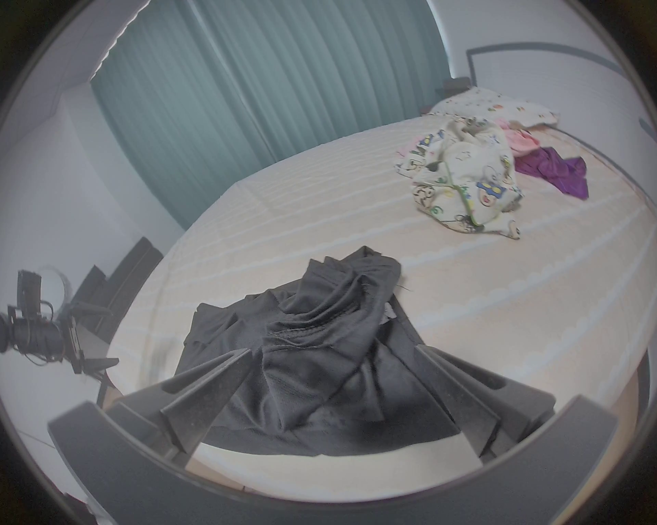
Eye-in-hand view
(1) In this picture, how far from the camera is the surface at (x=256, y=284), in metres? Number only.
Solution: 0.285
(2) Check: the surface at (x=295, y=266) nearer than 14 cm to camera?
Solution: No.
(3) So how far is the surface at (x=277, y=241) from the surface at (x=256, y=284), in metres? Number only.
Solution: 0.109
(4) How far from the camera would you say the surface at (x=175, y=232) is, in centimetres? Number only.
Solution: 183.1
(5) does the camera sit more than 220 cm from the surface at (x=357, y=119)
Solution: No.
